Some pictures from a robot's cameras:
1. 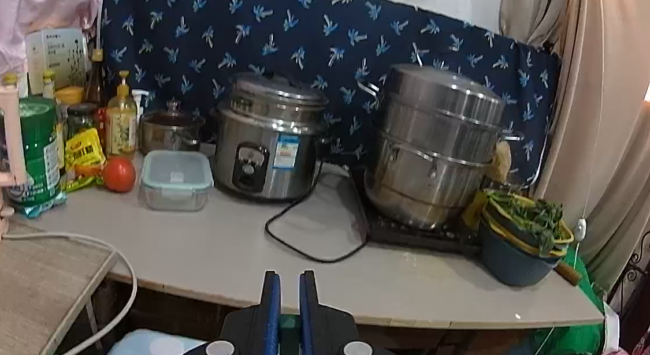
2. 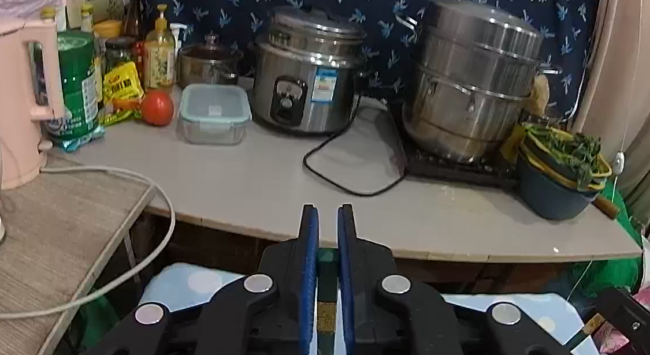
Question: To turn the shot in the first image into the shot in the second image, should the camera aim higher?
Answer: No.

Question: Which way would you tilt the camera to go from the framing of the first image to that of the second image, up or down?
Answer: Down.

